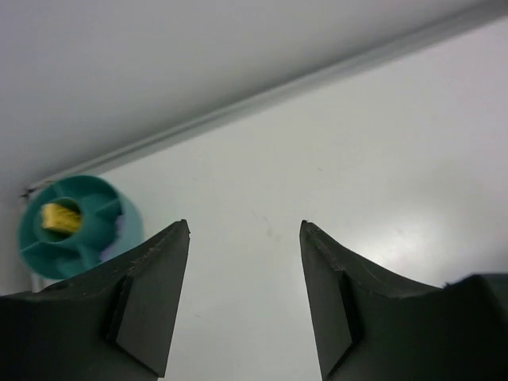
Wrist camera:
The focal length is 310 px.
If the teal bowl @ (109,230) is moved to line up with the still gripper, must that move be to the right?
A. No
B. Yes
B
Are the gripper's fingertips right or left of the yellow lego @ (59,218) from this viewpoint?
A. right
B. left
A
